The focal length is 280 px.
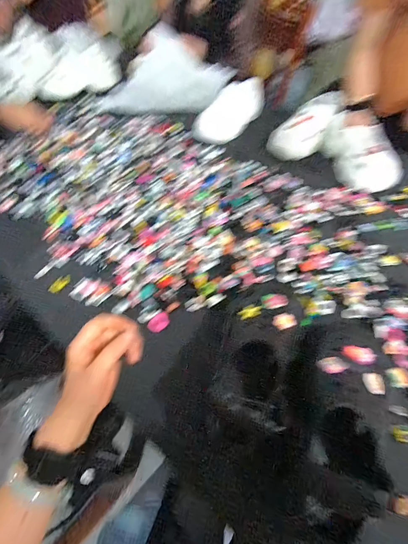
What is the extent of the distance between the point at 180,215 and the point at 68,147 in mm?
436

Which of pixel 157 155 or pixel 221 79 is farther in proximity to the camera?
pixel 221 79

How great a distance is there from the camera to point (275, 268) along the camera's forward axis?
571mm

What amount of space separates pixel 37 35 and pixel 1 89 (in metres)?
0.240

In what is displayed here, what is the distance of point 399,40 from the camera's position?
0.651 metres

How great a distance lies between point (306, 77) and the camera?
6.630 ft

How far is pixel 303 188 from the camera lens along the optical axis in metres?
0.713

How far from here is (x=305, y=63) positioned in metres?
1.992

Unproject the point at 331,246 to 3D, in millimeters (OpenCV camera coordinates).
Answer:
(281, -56, 606)

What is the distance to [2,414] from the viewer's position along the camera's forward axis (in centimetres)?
71.1

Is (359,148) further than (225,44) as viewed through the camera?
No

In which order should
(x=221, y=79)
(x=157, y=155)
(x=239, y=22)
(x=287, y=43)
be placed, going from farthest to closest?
(x=287, y=43), (x=239, y=22), (x=221, y=79), (x=157, y=155)

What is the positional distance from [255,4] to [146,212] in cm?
98.7

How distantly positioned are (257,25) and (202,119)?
602 mm

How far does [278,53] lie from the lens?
132.1 centimetres

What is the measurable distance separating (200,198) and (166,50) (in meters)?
0.511

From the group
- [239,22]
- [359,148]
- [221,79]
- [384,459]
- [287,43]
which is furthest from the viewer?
[287,43]

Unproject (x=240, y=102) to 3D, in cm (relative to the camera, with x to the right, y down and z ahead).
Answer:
(10.9, -50.7, 82.5)

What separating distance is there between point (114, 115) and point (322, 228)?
72.7cm

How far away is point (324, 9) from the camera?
1.744 meters

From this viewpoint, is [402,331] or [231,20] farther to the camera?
[231,20]

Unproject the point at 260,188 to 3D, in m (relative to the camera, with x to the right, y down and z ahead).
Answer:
(0.145, -0.213, 0.706)

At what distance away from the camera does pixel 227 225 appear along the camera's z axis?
63.2 centimetres
